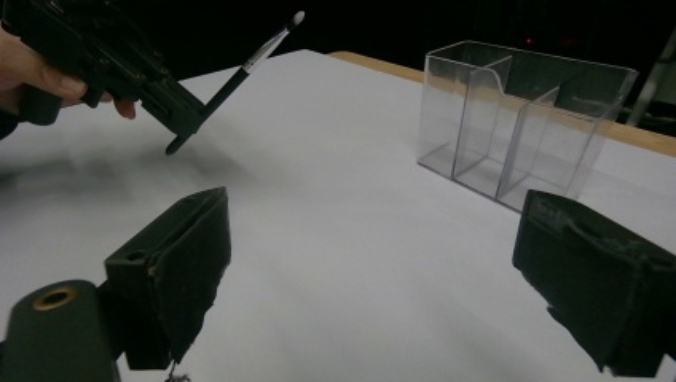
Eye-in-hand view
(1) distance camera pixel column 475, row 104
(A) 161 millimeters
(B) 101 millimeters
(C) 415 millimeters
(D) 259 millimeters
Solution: D
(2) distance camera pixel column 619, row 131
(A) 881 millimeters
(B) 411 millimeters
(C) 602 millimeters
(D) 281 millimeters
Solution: B
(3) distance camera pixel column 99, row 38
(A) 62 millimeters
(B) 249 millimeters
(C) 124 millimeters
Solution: B
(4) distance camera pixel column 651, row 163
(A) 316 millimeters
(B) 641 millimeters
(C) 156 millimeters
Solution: A
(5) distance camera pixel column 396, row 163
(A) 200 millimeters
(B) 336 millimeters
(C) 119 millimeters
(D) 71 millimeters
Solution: B
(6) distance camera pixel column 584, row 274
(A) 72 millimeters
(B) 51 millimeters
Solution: A
